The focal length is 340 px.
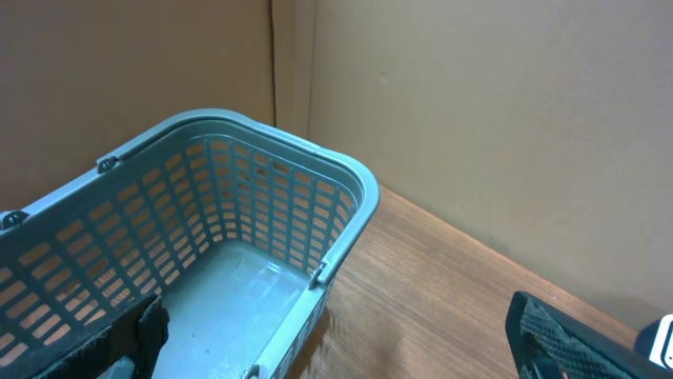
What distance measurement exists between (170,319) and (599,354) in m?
0.564

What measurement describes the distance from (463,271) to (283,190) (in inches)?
15.56

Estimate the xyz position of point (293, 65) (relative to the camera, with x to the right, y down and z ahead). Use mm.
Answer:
(-95, -272, 744)

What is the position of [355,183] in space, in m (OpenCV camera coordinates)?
(0.022, -0.008, 0.410)

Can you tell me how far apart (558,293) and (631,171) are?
0.863 feet

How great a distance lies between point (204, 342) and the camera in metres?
0.496

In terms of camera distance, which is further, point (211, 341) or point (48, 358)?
point (211, 341)

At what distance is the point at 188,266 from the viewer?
56.2cm

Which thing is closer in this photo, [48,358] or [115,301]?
[48,358]

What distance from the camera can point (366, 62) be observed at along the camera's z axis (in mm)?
691

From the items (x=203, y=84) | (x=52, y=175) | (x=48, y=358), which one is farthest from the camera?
(x=203, y=84)

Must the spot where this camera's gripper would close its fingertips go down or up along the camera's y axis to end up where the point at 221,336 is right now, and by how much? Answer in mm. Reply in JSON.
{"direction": "down", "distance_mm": 184}

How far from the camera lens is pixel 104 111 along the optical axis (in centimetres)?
47.0

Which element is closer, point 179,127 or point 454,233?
point 179,127

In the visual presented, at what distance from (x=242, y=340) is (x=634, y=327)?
679 mm

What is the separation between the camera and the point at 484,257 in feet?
2.261

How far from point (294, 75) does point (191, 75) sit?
258 millimetres

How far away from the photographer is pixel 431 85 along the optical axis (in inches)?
24.87

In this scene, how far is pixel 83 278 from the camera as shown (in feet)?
1.316

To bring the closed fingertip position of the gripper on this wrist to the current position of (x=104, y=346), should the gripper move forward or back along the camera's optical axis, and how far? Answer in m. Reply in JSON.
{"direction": "back", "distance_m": 0.023}

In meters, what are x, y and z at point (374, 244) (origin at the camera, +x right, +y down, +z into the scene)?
(0.076, 0.110, 0.690)

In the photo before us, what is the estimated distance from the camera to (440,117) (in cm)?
65.2

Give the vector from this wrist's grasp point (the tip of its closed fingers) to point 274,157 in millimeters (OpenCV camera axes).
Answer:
(-84, -79, 373)

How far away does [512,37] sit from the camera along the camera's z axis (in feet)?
1.681

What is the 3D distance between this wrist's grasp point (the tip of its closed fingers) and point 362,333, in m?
0.501

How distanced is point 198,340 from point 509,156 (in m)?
0.594

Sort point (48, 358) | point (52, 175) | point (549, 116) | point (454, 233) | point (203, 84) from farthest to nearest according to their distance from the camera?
1. point (454, 233)
2. point (203, 84)
3. point (549, 116)
4. point (52, 175)
5. point (48, 358)
